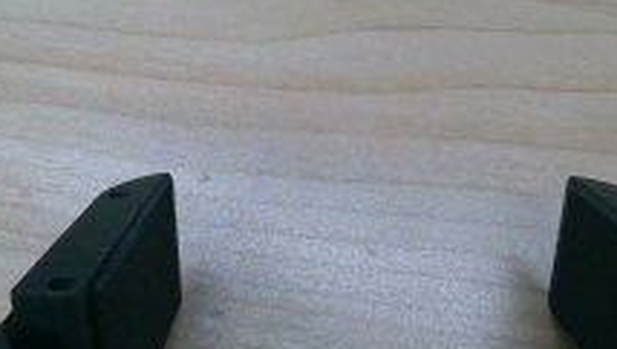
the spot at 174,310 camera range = 4.1 inches
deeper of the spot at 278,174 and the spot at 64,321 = the spot at 278,174
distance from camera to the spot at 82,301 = 2.5 inches
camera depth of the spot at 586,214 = 3.4 inches
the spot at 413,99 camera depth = 5.1 inches
